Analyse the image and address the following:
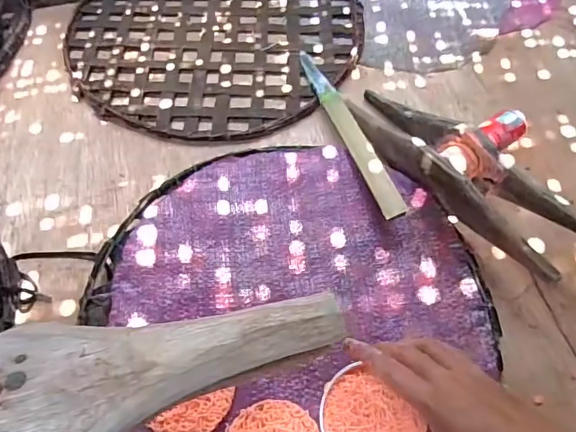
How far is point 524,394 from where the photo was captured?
424 mm

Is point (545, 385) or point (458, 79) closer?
point (545, 385)

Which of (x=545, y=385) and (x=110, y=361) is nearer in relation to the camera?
(x=110, y=361)

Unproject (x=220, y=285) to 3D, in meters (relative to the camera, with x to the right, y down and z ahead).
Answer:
(-0.063, 0.063, 0.450)

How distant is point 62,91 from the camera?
590 mm

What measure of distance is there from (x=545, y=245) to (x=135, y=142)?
1.446 feet

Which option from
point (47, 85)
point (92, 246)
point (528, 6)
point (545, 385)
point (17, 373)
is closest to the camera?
point (17, 373)

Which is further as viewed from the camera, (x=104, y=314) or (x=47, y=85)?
(x=47, y=85)

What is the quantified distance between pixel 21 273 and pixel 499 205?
47.7 cm

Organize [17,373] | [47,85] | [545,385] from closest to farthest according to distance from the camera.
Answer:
[17,373], [545,385], [47,85]

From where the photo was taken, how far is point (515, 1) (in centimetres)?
66.6

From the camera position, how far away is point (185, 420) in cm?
38.6

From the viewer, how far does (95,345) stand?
203 millimetres

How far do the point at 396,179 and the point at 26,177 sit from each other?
400 millimetres

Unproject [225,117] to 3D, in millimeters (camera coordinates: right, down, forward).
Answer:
(-72, -114, 556)

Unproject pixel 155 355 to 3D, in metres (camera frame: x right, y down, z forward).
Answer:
(-0.055, 0.057, 0.202)

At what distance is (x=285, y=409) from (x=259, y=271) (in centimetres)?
12.2

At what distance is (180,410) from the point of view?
0.39 meters

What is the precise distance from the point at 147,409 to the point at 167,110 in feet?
1.40

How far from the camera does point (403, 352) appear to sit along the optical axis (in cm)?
37.8

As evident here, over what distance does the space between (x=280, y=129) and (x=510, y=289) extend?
28.5 centimetres

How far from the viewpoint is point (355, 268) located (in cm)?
46.5

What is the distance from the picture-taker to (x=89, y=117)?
1.854 feet
